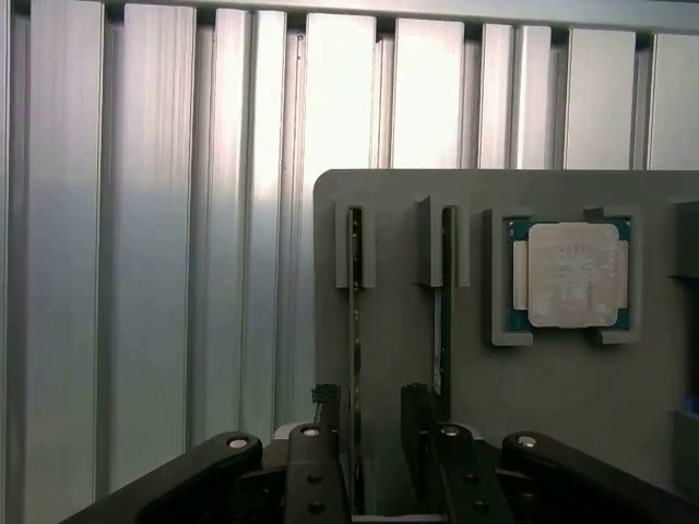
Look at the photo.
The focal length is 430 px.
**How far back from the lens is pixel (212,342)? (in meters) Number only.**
0.193

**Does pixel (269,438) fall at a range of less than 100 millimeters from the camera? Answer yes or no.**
No.

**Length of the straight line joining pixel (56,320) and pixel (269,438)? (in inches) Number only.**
4.3

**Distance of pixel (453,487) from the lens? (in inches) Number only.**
3.2

